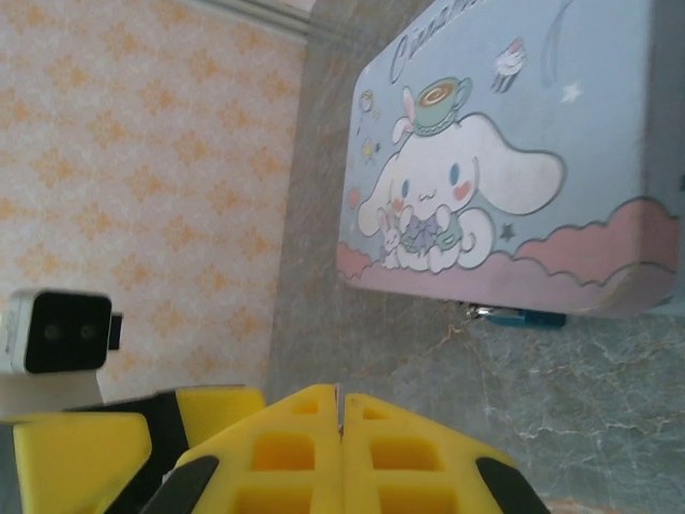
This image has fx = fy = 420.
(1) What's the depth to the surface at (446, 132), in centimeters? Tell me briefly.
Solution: The range from the camera to the surface at (446, 132) is 16.2 centimeters.
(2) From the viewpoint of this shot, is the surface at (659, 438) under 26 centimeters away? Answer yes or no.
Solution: yes
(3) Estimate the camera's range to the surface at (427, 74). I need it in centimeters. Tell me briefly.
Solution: The range from the camera to the surface at (427, 74) is 18.0 centimeters.
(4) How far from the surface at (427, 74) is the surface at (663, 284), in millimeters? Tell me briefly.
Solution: The distance from the surface at (663, 284) to the surface at (427, 74) is 125 millimeters.
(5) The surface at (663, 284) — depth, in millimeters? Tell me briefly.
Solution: The z-distance from the camera to the surface at (663, 284) is 95 millimeters.
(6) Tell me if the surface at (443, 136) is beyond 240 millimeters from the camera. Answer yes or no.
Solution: no
